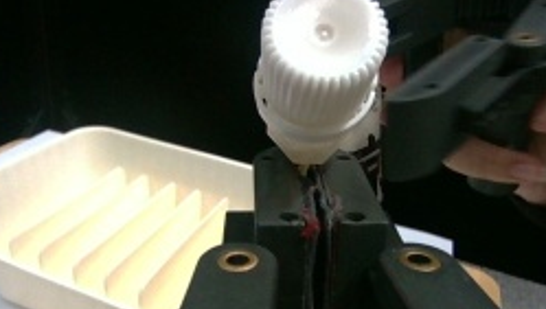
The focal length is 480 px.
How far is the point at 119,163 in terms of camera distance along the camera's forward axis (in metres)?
0.410

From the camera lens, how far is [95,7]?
1.067 meters

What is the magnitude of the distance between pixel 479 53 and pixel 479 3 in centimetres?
7.1

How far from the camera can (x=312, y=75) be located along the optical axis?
0.078 m

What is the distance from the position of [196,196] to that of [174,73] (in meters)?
0.657

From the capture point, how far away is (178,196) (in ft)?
1.305

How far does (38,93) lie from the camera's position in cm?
133.8

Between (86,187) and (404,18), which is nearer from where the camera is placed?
(404,18)

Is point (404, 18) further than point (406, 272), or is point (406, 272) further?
point (404, 18)

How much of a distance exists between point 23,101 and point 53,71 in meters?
0.246

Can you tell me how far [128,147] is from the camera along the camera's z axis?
0.404 metres

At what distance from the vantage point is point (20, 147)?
561 mm

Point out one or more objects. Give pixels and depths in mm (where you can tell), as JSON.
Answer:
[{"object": "tray", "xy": [97, 226], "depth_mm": 341}, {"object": "white ribbed cap", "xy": [323, 62]}]

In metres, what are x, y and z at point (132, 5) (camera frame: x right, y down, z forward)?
(-0.295, -0.312, 0.997)

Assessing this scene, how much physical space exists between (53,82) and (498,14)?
50.46 inches

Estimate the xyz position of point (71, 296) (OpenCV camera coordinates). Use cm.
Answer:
(-12.7, 9.0, 29.2)

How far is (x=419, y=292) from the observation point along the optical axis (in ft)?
0.208

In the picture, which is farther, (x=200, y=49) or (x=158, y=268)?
(x=200, y=49)
